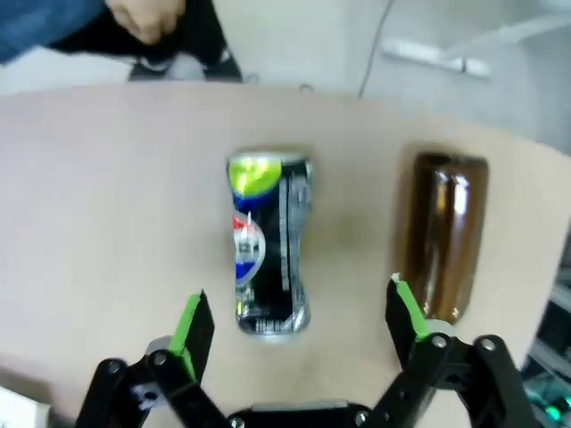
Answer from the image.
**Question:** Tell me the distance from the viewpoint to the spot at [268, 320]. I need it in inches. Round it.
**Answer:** Depth: 8in.

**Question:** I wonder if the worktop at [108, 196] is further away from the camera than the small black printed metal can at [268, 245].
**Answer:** Yep

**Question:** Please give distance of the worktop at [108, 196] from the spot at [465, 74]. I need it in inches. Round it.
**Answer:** That's roughly 50in.

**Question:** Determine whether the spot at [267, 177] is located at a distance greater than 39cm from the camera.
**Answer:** Nope

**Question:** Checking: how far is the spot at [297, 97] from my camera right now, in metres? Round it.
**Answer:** 0.21m or so.

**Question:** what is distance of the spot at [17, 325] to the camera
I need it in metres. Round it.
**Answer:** 0.23m, roughly.

